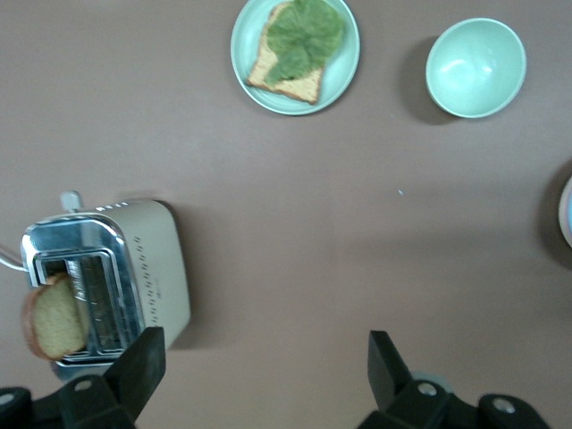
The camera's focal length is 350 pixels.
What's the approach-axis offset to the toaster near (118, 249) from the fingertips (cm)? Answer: Still 28.6 centimeters.
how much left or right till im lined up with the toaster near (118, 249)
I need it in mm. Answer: Best guess: 213 millimeters left.
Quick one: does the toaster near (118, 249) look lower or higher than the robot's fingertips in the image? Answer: In the image, the toaster near (118, 249) appears higher than the robot's fingertips.
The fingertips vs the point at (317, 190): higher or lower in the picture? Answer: The fingertips are lower in the picture.
